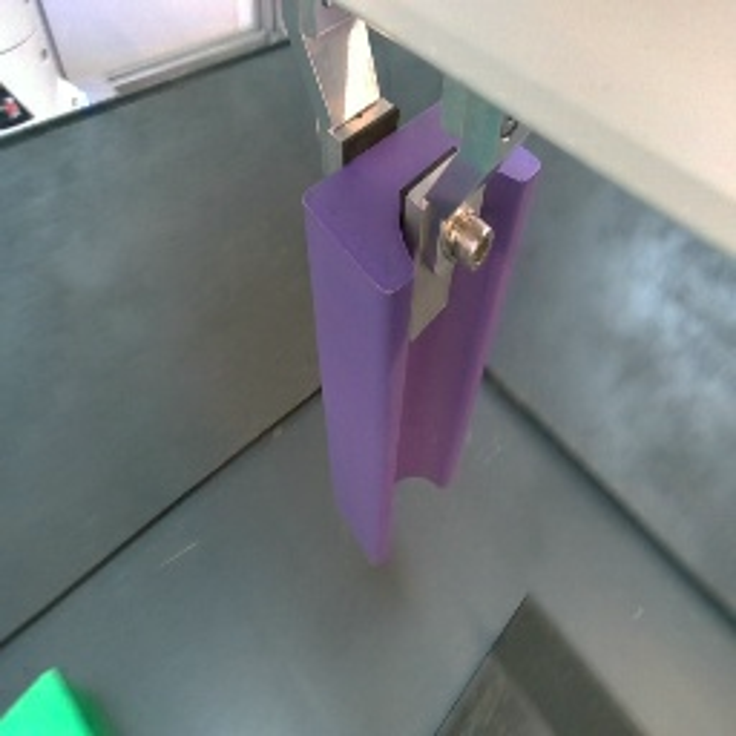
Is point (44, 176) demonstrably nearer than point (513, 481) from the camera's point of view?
Yes

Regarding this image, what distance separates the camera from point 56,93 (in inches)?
16.56

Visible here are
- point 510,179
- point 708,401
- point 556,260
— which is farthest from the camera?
point 556,260

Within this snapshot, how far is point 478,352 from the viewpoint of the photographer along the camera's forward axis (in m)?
0.18

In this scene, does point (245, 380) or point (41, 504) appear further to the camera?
point (245, 380)

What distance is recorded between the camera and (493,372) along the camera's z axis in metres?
0.42

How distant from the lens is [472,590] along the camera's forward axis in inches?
12.83

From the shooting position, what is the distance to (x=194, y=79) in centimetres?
33.9

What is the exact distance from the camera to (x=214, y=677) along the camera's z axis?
288mm

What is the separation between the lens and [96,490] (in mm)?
310

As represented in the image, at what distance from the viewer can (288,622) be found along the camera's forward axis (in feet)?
1.01

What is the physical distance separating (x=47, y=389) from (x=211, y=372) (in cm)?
10.7

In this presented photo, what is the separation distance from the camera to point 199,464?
1.136 ft

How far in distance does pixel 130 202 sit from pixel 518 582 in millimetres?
348

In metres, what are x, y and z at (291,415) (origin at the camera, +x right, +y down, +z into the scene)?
(-0.059, 0.029, 0.392)

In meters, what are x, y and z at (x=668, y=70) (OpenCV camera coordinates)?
(0.040, -0.029, 0.057)

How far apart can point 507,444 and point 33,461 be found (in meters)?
0.36

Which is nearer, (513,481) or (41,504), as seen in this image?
(41,504)

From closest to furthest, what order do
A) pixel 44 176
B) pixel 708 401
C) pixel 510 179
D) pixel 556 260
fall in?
pixel 510 179, pixel 44 176, pixel 708 401, pixel 556 260

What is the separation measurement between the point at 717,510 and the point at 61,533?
1.521 ft

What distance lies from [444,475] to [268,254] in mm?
212

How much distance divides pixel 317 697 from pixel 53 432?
0.712 ft

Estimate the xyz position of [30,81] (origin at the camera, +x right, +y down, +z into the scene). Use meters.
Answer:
(-0.293, -0.193, 0.397)
